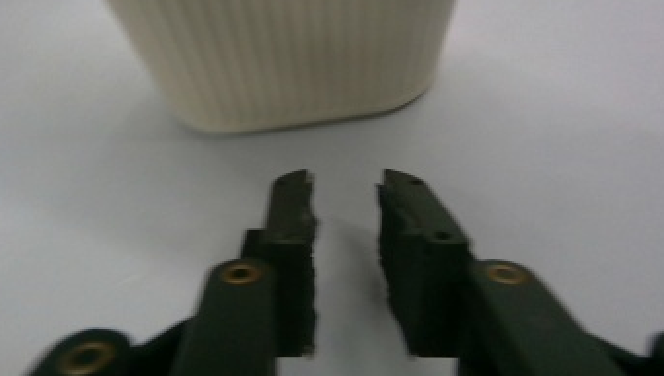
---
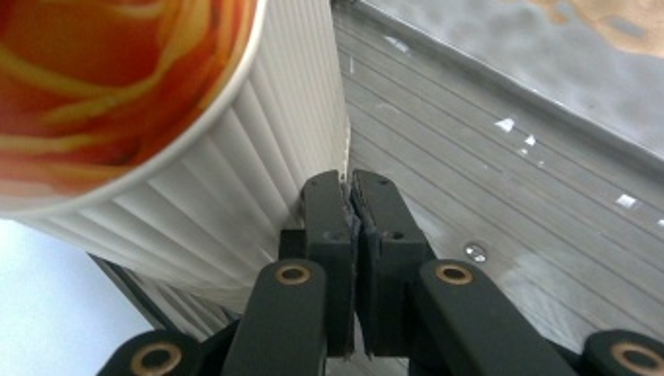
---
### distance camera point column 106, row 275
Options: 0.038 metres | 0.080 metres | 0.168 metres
0.168 metres

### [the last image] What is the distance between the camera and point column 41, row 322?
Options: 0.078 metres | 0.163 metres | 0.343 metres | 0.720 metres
0.163 metres

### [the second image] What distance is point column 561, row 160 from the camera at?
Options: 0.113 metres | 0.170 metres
0.170 metres

